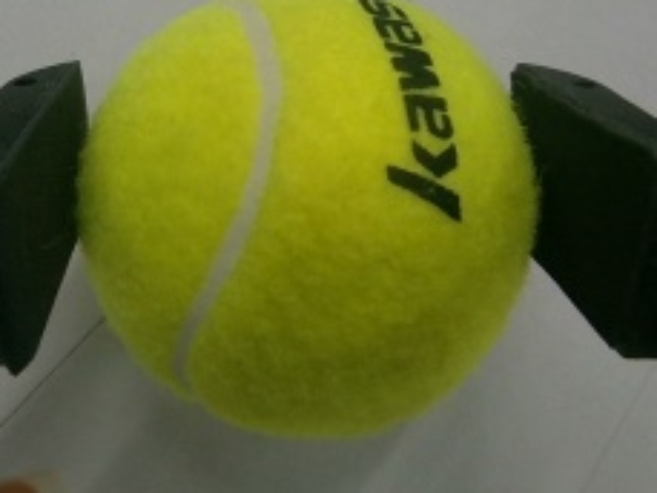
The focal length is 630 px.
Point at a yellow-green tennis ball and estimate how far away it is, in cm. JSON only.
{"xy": [308, 210], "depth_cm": 6.2}
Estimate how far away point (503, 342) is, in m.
0.13
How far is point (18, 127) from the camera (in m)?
0.08
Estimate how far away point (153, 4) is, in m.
0.14
